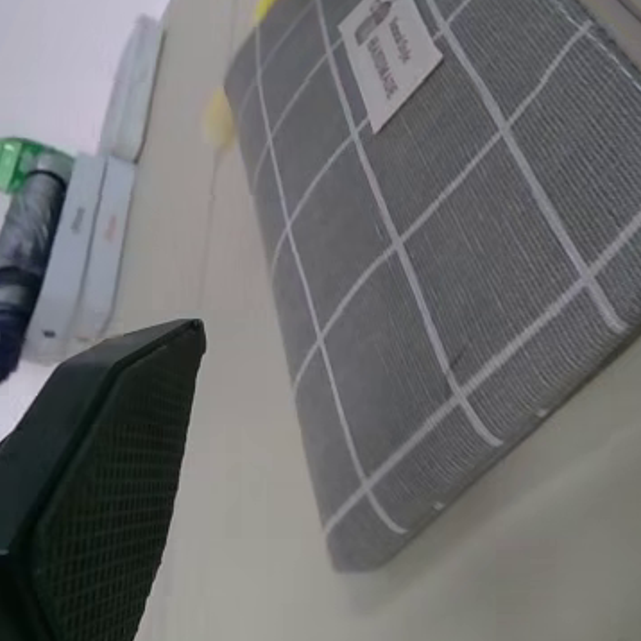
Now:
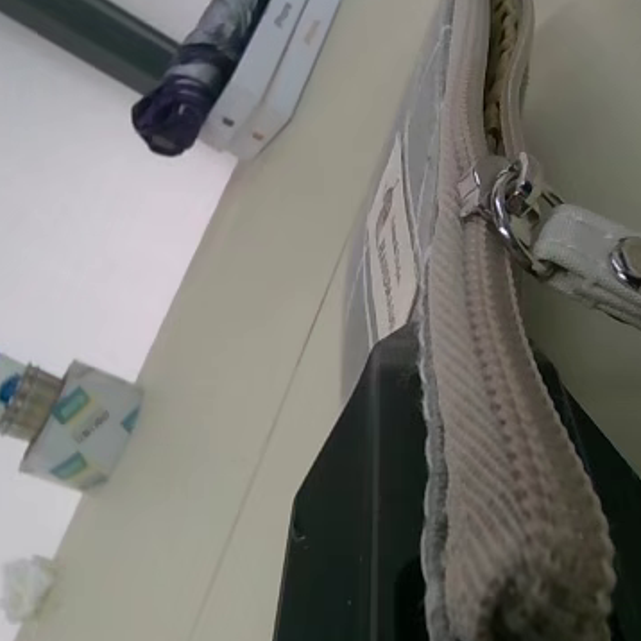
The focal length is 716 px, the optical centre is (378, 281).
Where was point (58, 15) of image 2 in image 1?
out of view
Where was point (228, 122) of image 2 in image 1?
[49, 334]
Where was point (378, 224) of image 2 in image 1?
hidden
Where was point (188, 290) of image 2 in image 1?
hidden
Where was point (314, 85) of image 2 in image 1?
[125, 275]
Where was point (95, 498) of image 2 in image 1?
out of view
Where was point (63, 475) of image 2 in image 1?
out of view
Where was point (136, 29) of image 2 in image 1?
out of view
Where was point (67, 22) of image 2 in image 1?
out of view
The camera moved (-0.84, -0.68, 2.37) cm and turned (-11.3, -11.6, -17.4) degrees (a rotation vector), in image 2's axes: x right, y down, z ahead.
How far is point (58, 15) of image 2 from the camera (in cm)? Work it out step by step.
In image 1: out of view, so can't triangulate
Depth by eye: about 83.6 cm
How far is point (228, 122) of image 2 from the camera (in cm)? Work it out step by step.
In image 1: (49, 334)
Lens distortion: small
With the camera's turn undone = (49, 334) rotated by (11.3, 11.6, 17.4) degrees = (226, 120)
Parallax in x = 226 - 228 = -2 px, too small to triangulate
Depth by eye: about 55.0 cm
